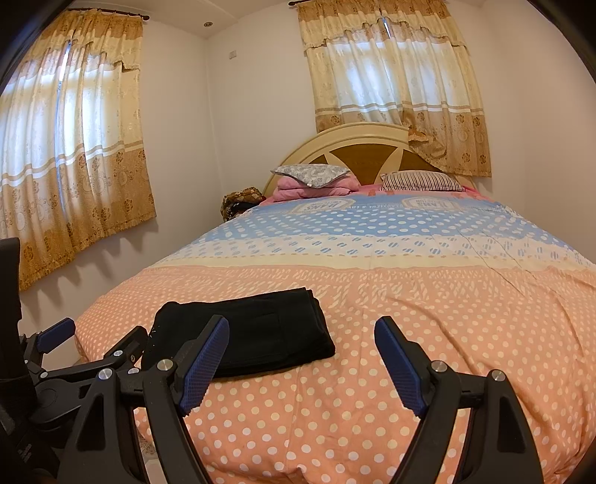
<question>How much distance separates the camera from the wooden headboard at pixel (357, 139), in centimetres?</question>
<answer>166.8 cm.</answer>
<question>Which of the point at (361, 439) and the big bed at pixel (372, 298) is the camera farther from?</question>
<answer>It's the big bed at pixel (372, 298).</answer>
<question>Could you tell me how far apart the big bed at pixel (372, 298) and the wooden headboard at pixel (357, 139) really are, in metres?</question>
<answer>1.684 m</answer>
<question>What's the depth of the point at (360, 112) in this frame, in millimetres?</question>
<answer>Maybe 1603 mm.</answer>
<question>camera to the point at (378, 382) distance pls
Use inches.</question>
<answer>Its depth is about 9.0 in.</answer>
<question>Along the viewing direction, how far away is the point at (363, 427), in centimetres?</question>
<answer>18.1 cm from the camera.</answer>
